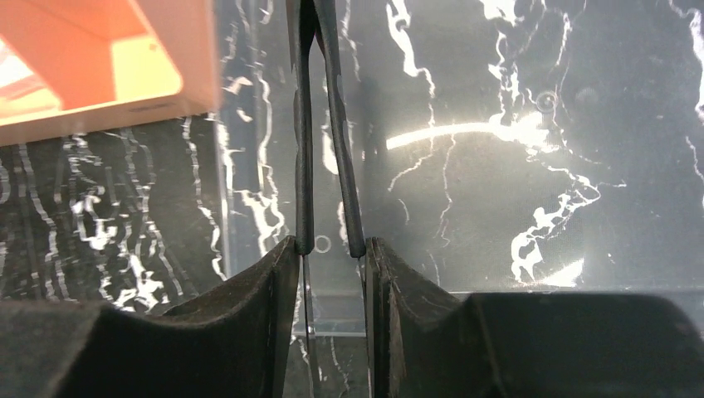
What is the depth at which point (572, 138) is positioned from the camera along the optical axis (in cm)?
19.2

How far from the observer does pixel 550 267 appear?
0.196 metres

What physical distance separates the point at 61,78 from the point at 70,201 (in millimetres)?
96

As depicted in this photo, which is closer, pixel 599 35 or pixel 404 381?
pixel 404 381

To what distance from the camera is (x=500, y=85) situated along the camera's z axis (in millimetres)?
199

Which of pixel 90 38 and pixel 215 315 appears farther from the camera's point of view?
pixel 90 38

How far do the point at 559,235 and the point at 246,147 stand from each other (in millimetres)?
193

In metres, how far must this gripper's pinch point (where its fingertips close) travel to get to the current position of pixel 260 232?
0.097

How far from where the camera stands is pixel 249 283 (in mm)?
92

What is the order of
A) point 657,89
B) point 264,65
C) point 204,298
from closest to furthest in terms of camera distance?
point 204,298, point 657,89, point 264,65

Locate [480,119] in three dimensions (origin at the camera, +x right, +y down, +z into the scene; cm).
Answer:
(7.2, -4.7, 20.2)

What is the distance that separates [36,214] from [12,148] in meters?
0.054

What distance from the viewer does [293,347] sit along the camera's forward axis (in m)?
0.229

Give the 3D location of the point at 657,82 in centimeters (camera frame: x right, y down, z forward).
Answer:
(15.7, -6.2, 18.3)

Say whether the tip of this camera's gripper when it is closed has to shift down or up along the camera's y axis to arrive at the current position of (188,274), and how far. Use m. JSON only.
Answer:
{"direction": "down", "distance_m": 0.031}

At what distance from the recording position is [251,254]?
233mm

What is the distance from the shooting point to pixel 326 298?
0.733 feet

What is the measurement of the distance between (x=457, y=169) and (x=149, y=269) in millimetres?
217

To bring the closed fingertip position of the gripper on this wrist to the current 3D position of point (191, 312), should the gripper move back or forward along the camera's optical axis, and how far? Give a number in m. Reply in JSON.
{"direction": "back", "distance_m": 0.079}

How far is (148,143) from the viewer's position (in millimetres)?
248

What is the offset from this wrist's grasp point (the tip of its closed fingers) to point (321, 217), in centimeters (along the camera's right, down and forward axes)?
(-1.1, -0.8, 7.4)

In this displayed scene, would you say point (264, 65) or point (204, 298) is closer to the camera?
point (204, 298)

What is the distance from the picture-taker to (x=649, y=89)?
0.604 ft

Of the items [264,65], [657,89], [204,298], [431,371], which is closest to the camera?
[431,371]

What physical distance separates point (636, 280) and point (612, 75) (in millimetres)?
109

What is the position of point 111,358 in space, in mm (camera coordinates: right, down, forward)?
(-23, 15, 33)

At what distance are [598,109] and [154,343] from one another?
223 millimetres
